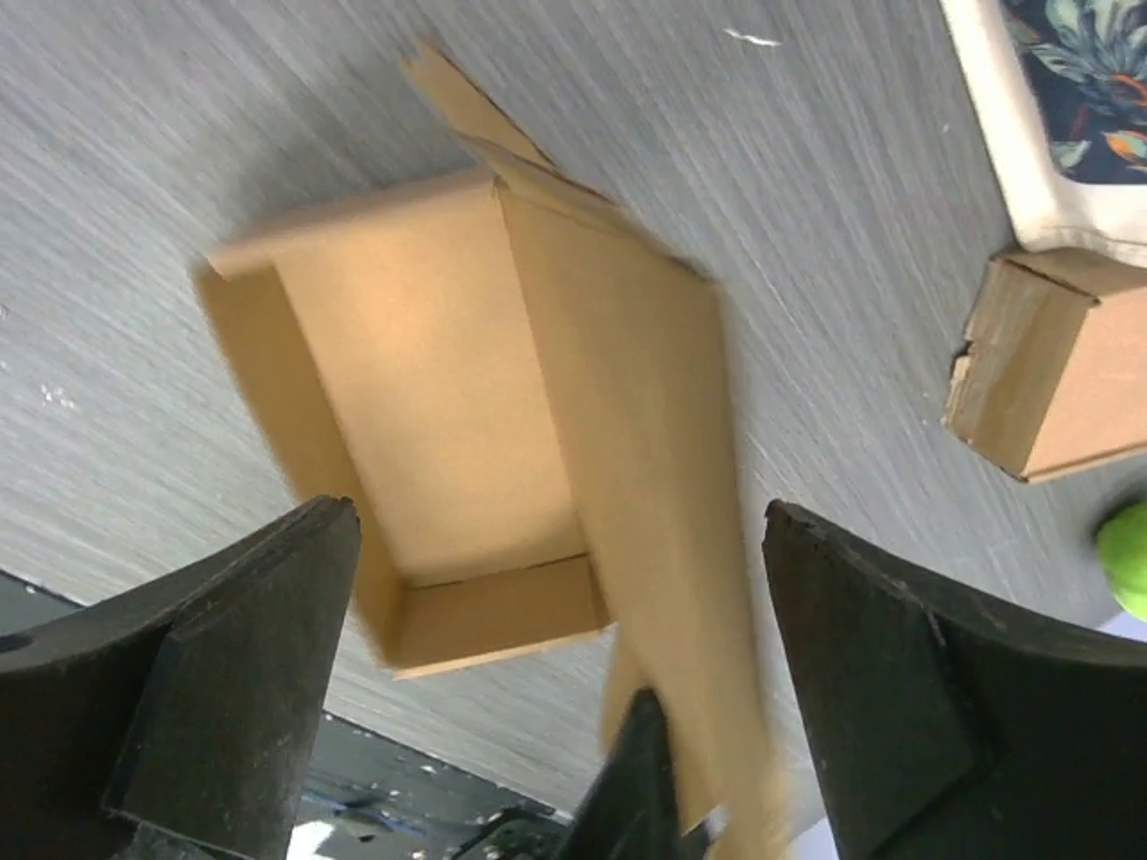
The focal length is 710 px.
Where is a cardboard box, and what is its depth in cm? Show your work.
Position in the image: (1049, 380)
Edges: (1045, 253), (1045, 477)
Size in the image = 477 - 253 = 224 px
True size ≈ 12.2 cm
Depth = focal length × true size / size in the image = 710 × 12.2 / 224 = 38.7 cm
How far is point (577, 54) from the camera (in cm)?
25.6
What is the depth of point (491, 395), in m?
0.30
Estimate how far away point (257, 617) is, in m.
0.10
